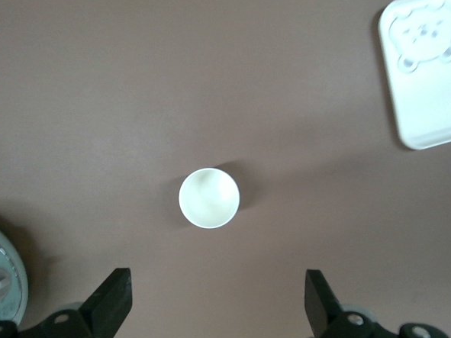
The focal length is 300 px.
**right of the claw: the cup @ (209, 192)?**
No

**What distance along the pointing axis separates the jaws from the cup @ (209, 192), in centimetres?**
29.0 centimeters

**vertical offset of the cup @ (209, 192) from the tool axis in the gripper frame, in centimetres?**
0.8 centimeters up

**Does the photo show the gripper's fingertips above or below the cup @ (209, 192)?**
Below

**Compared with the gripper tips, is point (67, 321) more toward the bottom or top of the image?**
Bottom

